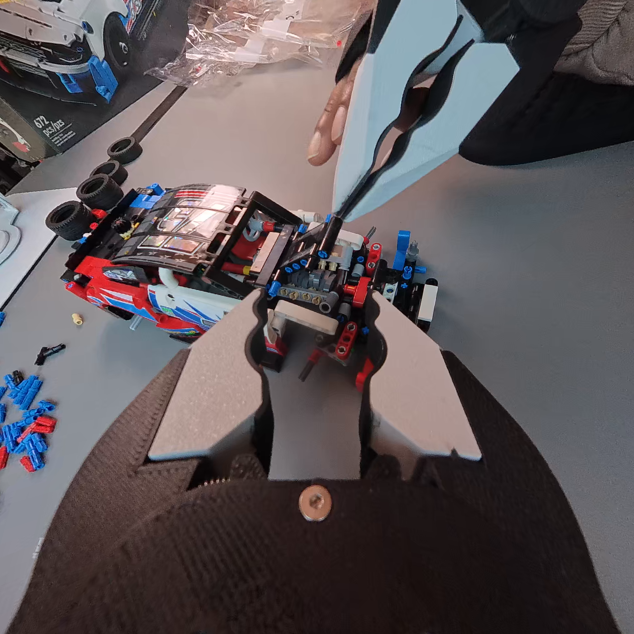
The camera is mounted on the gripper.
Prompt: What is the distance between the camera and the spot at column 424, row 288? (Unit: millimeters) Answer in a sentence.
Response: Relative to the camera, the spot at column 424, row 288 sits at a depth of 170 mm.

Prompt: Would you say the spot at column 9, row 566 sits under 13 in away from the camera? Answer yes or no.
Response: Yes

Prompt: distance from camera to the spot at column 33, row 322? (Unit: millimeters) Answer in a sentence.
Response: The range from the camera to the spot at column 33, row 322 is 263 mm.

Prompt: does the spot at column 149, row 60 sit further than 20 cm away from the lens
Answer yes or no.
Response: Yes

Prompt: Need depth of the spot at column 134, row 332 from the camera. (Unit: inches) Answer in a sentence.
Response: The z-distance from the camera to the spot at column 134, row 332 is 9.2 in.

